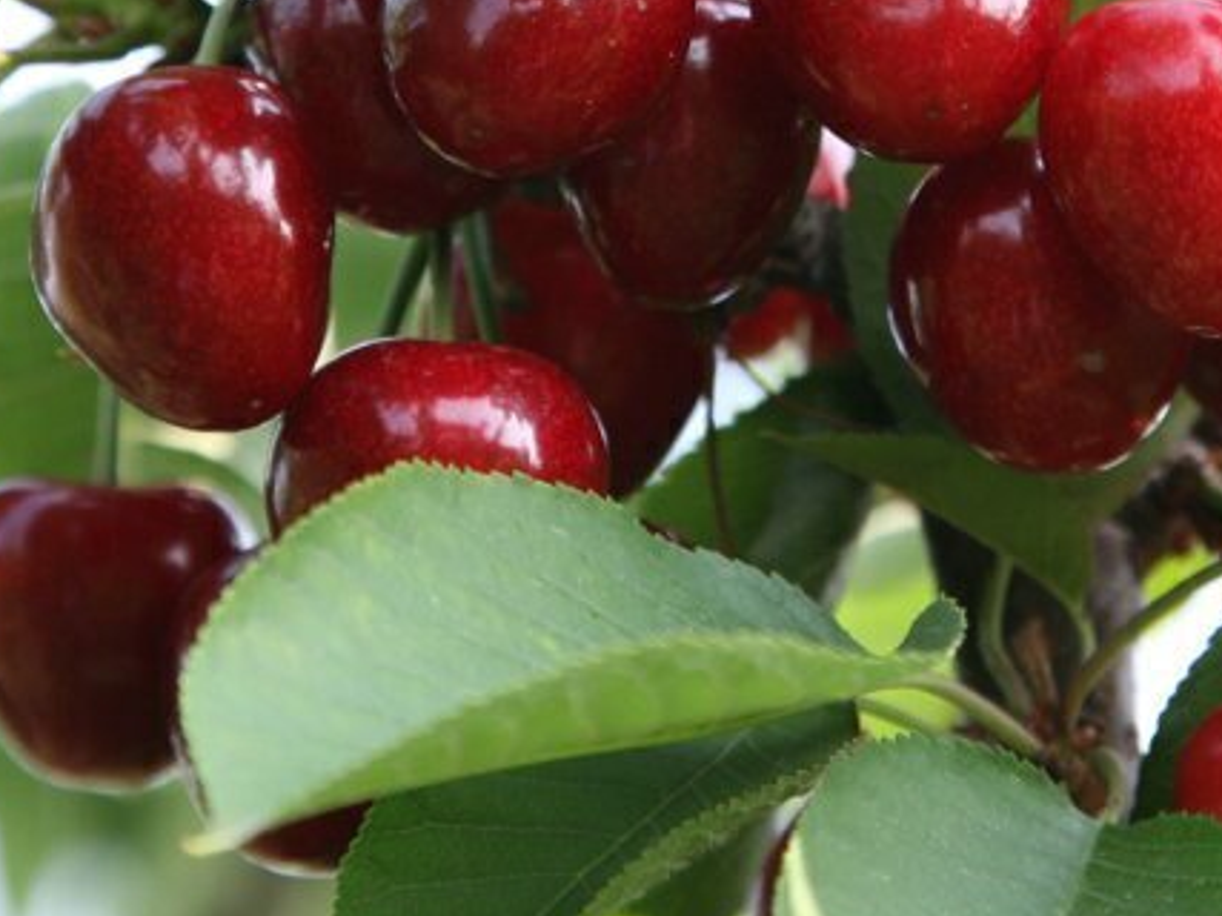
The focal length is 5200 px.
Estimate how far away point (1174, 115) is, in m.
0.340
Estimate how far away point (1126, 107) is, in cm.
34.1
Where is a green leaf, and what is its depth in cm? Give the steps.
Position in the image: (487, 645)
Edges: (187, 674), (948, 611)
Size in pixels = √((948 − 187)² + (674 − 611)²) = 764 px
Actual size ≈ 4.4 cm
Depth = focal length × actual size / size in pixels = 5200 × 4.4 / 764 = 29.9 cm
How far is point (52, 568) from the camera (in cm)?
38.2
